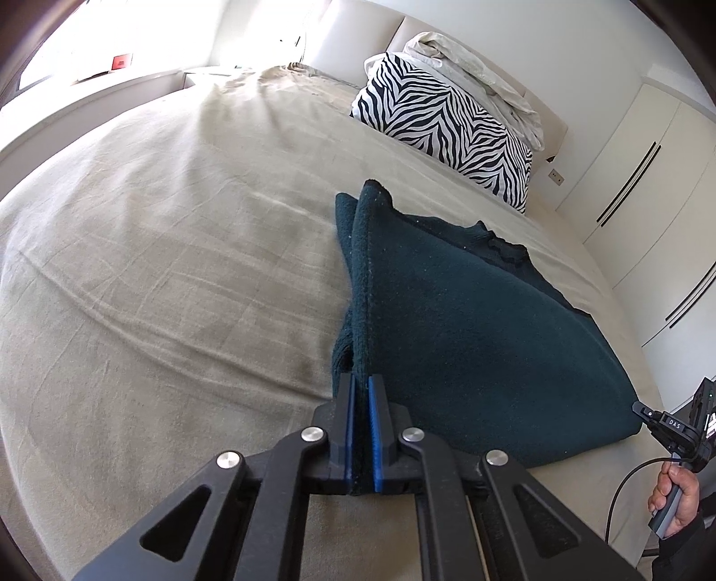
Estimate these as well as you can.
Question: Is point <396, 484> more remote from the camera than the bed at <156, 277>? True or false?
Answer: False.

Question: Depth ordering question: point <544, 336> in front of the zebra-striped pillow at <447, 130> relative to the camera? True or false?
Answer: True.

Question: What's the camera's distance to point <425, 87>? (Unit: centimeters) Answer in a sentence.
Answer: From the lens, point <425, 87> is about 53.2 cm away.

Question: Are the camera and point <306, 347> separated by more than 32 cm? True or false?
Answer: False.

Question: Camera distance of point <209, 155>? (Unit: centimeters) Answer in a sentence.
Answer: Point <209, 155> is at a depth of 21.0 cm.

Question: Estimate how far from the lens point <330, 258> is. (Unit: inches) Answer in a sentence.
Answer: The estimated depth of point <330, 258> from the camera is 7.6 in.

